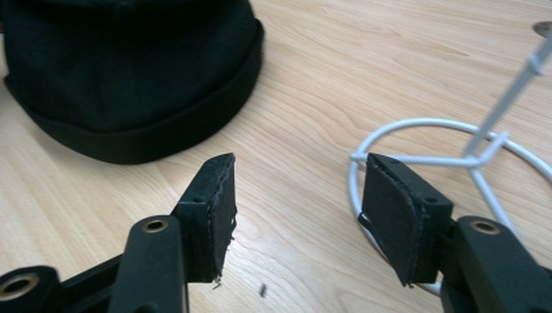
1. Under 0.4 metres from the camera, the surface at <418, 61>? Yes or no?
Yes
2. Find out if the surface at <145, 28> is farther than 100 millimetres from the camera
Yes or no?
Yes
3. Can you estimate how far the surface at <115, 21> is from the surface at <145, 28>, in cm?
Somewhere around 1.9 centimetres.
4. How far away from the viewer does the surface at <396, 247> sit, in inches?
Its depth is about 3.2 inches.
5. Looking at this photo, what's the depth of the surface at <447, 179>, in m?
The camera is 0.190 metres from the surface at <447, 179>.
